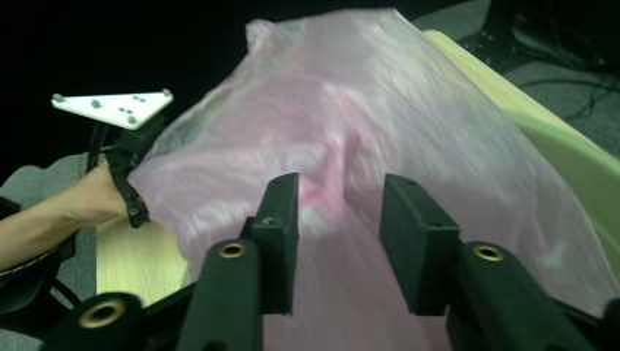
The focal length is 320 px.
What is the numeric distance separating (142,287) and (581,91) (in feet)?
5.469

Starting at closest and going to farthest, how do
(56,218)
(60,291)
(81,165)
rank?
(56,218) < (60,291) < (81,165)

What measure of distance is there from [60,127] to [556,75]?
76.71 inches

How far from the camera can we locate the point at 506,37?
141.7 centimetres

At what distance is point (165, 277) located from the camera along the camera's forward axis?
0.363m

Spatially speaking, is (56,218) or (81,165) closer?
(56,218)

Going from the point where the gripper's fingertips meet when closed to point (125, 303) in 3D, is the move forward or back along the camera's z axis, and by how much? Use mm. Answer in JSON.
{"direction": "back", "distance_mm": 57}

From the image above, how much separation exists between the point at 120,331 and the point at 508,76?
167.3cm

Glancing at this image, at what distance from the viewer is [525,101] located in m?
0.428

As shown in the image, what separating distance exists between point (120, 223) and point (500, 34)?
1.644 m

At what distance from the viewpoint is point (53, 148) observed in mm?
1148

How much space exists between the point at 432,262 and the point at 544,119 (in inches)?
17.42

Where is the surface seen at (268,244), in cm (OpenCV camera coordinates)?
(-0.9, 1.6, 7.2)

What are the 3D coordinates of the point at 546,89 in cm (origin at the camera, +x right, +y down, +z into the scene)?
(99.3, -36.3, 131.6)

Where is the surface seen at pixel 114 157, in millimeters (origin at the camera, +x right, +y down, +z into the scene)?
(-187, -19, 304)

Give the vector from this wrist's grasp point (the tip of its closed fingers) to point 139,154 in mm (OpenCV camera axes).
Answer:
(-172, -30, 192)

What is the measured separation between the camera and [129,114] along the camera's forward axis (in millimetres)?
281

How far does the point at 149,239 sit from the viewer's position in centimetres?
39.5

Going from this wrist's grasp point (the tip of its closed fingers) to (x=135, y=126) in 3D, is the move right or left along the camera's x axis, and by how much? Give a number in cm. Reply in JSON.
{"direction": "left", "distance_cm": 16.1}

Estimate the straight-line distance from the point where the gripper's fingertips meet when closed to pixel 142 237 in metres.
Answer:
0.366

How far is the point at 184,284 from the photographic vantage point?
35.6 centimetres

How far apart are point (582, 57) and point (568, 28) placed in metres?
0.141

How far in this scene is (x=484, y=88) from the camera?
453 mm

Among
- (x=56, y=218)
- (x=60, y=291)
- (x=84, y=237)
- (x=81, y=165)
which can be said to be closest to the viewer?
(x=56, y=218)

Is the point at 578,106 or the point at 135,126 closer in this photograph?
the point at 135,126

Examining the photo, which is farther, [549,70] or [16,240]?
[549,70]

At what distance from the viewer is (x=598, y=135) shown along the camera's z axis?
3.836 feet
